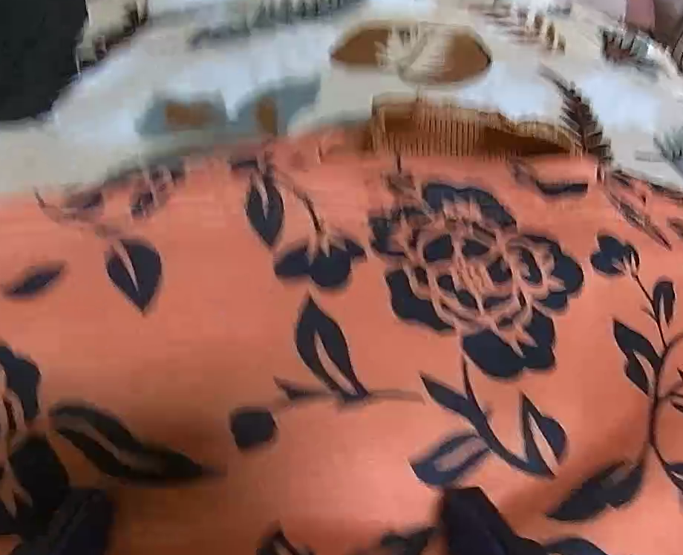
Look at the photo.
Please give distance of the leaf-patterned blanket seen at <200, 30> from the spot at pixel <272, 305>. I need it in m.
0.34
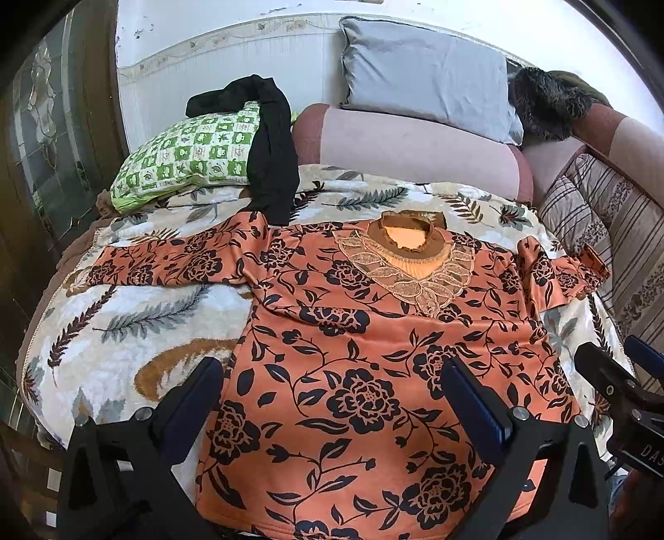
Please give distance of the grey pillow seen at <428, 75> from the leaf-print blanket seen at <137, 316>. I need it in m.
0.94
